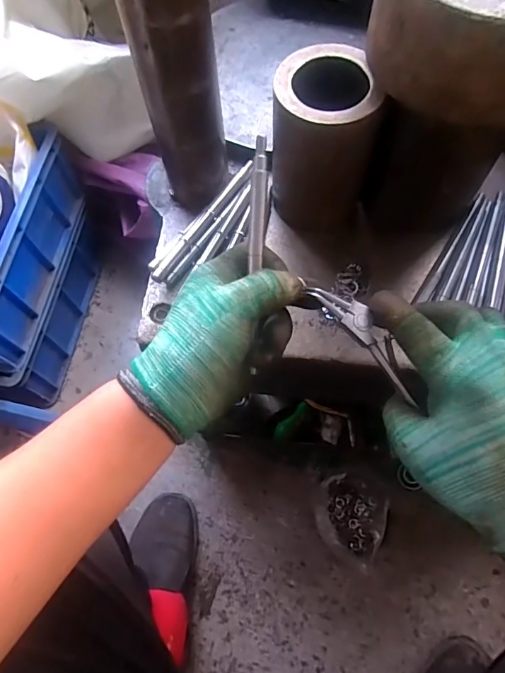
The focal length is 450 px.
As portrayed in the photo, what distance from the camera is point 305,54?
14.23 inches

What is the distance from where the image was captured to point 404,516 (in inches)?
29.20

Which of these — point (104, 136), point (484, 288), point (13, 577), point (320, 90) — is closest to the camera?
point (13, 577)

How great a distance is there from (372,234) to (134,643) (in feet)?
1.419

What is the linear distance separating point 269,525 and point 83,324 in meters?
0.533

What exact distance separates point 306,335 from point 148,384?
0.181m

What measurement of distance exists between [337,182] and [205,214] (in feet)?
0.430

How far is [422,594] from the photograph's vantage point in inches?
27.92

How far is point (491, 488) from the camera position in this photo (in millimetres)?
255

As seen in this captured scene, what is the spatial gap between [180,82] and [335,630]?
2.501 ft

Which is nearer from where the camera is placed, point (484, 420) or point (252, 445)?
point (484, 420)

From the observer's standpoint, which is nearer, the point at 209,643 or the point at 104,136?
the point at 209,643

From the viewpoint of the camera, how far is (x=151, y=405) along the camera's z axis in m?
0.272

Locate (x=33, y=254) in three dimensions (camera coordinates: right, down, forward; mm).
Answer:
(-352, -132, 719)

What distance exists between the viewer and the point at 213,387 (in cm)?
28.3

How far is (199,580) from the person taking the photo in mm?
727

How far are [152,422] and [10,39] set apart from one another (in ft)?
2.166

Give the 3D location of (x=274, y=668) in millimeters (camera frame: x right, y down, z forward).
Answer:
(34, 504, 679)

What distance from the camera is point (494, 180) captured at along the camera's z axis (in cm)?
46.2

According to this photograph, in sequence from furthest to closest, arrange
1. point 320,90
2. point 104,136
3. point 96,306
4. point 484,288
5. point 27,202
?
1. point 96,306
2. point 104,136
3. point 27,202
4. point 484,288
5. point 320,90

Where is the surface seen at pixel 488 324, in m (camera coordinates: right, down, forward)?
(0.152, -0.008, 0.288)

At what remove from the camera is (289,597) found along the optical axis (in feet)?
2.345

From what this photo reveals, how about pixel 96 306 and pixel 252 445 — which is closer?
pixel 252 445
